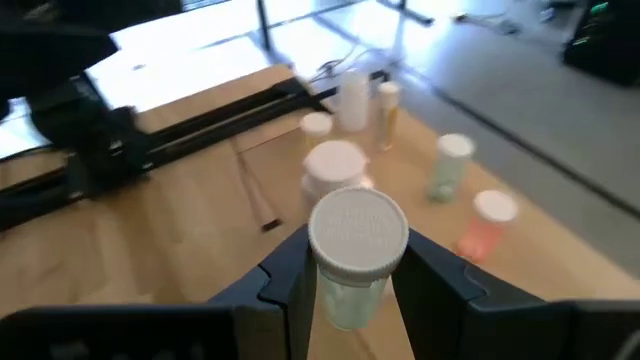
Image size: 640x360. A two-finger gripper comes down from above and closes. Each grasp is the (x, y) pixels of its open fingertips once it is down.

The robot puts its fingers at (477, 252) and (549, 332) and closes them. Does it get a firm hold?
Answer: No

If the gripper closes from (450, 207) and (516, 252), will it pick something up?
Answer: Yes

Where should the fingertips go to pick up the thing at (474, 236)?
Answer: [[451, 212], [513, 247]]

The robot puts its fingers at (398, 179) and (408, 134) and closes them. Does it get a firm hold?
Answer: No

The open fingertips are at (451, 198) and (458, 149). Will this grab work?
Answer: Yes

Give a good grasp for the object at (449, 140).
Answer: [[419, 160], [476, 180]]

